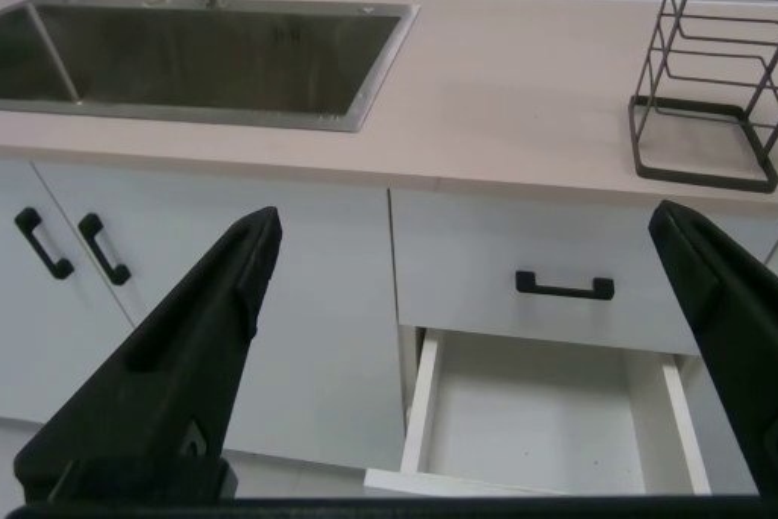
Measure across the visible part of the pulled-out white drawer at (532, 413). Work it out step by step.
Physical size ≈ 31.6 cm
Edges: (411, 413), (687, 413)
Size in the image = 687 − 411 = 276 px
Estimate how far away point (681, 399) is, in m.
0.579
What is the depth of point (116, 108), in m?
0.526
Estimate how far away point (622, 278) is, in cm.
51.1
